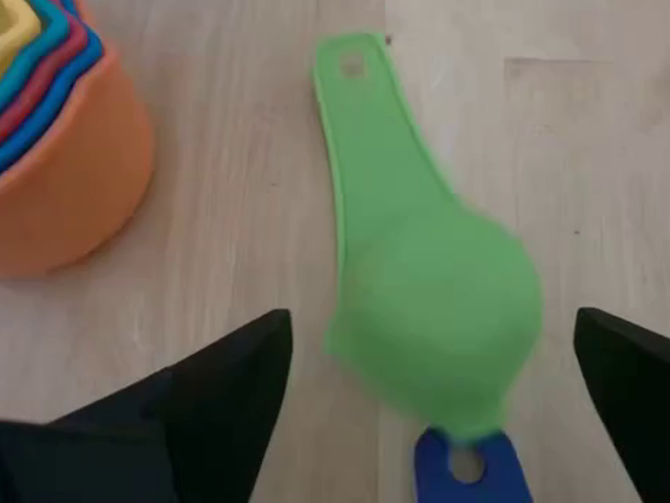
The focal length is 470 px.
forward gap from fingertips along the tool axis to the green cup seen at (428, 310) = 0.6 inches
